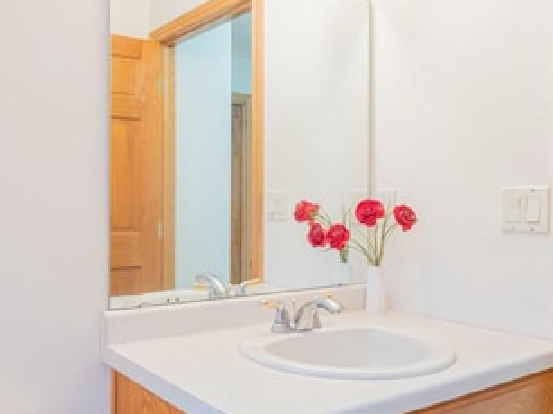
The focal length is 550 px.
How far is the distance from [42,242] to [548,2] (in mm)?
1262

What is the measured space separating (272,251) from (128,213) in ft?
1.52

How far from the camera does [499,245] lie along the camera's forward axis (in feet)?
4.77

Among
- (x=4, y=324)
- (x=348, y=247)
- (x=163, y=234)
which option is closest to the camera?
(x=4, y=324)

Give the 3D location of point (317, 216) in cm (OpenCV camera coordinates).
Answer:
(11, 3, 164)

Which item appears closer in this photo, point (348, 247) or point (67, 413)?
point (67, 413)

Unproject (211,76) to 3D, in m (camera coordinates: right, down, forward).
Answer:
(-0.18, -0.34, 1.43)

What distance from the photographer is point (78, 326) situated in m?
1.16

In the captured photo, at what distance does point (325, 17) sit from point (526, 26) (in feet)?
1.72

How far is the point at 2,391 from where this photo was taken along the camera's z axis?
3.46ft

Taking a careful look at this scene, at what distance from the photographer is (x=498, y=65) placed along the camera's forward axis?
1.46 metres

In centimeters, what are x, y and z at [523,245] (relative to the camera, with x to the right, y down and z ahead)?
(57, 9, 141)

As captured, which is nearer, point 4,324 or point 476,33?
point 4,324

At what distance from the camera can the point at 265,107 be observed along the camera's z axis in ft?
5.11

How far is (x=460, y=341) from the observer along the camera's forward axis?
4.45 ft

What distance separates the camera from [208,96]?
142cm

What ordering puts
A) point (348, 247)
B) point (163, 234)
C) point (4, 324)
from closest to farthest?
point (4, 324) → point (163, 234) → point (348, 247)

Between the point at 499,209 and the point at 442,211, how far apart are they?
0.51 feet

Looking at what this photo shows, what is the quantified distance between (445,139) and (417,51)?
0.27m

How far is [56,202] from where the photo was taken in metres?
1.12

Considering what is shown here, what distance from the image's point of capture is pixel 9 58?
1.05 meters

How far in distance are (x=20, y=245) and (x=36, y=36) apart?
444 mm

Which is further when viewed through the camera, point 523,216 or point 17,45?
point 523,216
